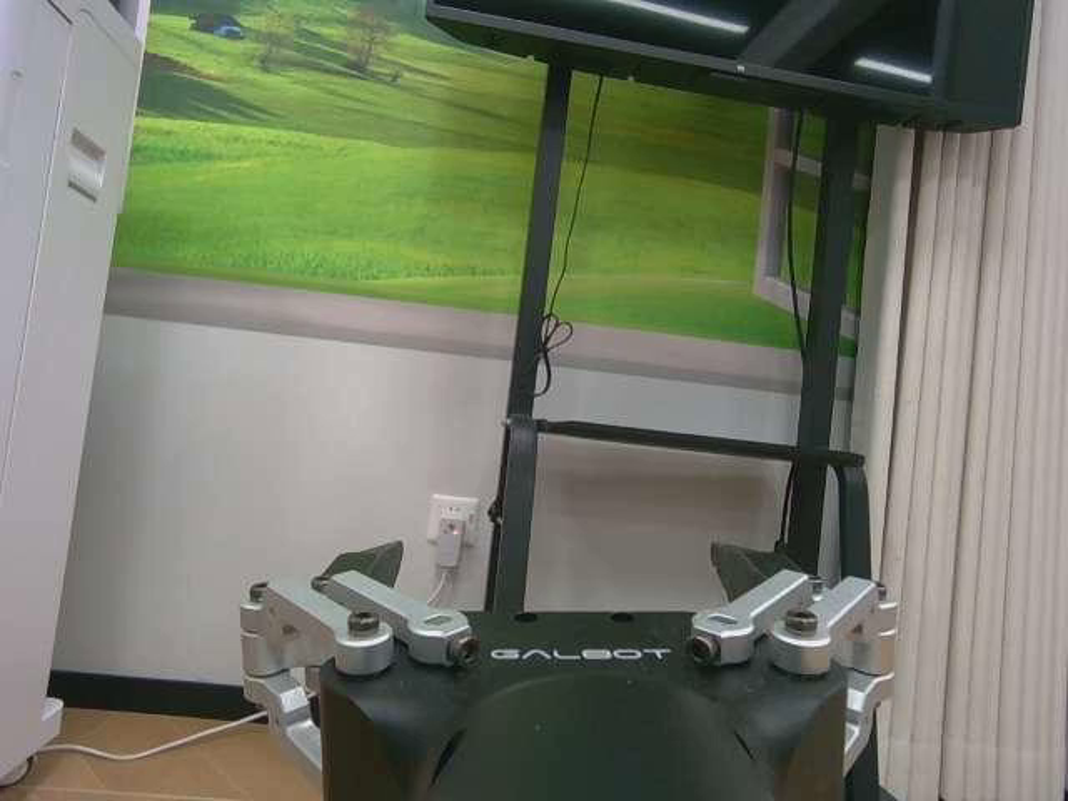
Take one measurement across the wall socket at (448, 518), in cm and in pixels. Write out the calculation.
True size ≈ 9.0 cm
Endpoints: (430, 517), (479, 522)
Size in pixels = √((479 - 430)² + (522 - 517)²) = 49 px
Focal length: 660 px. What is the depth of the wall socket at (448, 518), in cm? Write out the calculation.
Depth = focal length · true size / size in pixels = 660 · 9.0 / 49 = 121.2 cm
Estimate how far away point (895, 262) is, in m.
1.122
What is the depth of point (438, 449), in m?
1.189
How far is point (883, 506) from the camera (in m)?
1.105
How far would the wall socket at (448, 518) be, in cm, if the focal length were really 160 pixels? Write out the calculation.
Depth = focal length · true size / size in pixels = 160 · 9.0 / 49 = 29.4 cm
